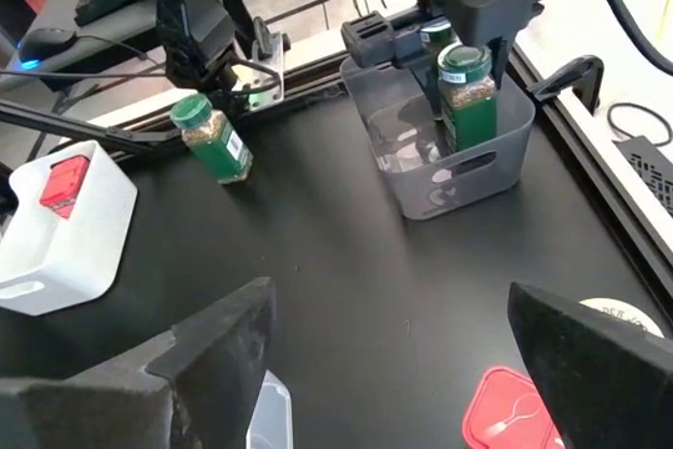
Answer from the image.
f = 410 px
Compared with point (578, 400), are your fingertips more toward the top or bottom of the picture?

top

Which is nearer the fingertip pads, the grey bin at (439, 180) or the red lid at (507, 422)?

the red lid

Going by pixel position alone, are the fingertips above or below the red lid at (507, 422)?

above

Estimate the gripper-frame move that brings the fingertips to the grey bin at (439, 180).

right by 6.2 cm / down by 3.1 cm / forward by 25.3 cm

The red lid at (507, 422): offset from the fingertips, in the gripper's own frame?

right by 6.9 cm / down by 11.4 cm / forward by 6.6 cm

